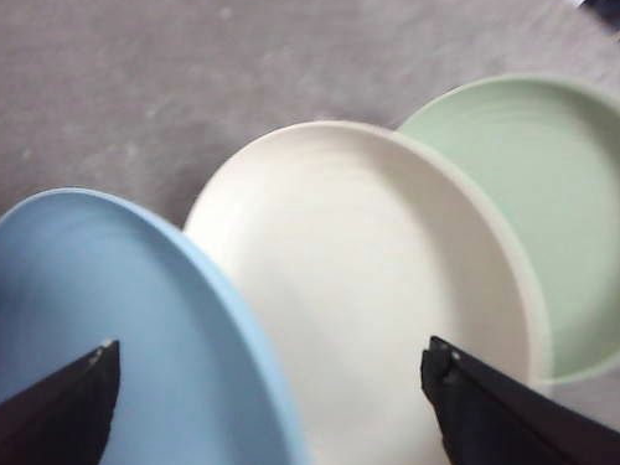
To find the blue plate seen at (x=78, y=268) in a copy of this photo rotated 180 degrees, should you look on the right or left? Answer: Right
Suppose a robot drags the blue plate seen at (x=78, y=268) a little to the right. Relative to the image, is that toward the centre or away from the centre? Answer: Toward the centre
